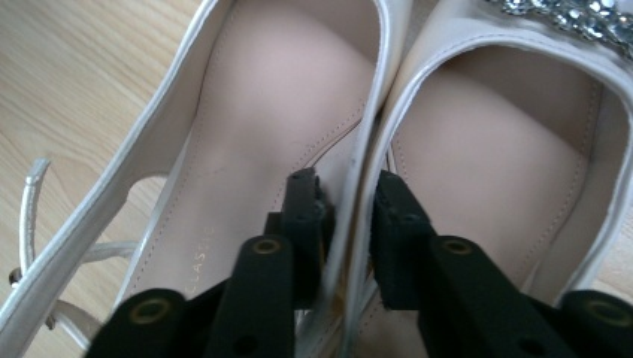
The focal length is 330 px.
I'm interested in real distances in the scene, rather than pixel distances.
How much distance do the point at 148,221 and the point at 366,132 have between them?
0.391ft

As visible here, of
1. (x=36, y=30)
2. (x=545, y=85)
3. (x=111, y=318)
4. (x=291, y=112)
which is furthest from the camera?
(x=36, y=30)

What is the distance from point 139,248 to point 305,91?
0.366 feet

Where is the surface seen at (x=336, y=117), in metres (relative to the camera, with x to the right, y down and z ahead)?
(0.008, -0.024, 0.128)

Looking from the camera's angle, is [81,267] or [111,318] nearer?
[111,318]

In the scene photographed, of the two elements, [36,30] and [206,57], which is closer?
[206,57]

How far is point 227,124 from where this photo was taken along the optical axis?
14.3 cm

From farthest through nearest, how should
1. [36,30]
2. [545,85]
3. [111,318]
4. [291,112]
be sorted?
[36,30]
[291,112]
[545,85]
[111,318]

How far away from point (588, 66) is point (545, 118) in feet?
0.079

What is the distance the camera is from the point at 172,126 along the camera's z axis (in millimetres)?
134

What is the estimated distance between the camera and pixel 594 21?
0.283 feet

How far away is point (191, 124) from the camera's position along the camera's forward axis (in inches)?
5.86

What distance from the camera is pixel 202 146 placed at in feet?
0.486

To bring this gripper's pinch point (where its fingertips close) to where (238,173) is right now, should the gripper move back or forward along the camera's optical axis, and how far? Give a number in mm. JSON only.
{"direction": "forward", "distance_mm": 31}

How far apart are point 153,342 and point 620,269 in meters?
0.160

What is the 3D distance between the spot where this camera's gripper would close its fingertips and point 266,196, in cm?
4.1

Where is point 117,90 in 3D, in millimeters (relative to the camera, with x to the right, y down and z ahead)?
(-97, -43, 158)

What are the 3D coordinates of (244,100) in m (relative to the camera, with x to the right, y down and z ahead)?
(-0.031, -0.034, 0.140)

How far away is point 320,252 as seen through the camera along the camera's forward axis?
78 millimetres

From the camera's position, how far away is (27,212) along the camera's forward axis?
0.169m

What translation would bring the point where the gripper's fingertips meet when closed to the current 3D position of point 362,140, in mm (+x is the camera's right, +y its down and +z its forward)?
(5, -17, -18)

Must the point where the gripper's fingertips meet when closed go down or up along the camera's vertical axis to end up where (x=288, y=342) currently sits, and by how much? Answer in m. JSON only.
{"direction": "down", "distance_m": 0.018}

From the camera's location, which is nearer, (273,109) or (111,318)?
(111,318)

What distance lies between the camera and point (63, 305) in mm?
167

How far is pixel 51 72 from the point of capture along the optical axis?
0.539 ft

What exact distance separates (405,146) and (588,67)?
5.7 centimetres
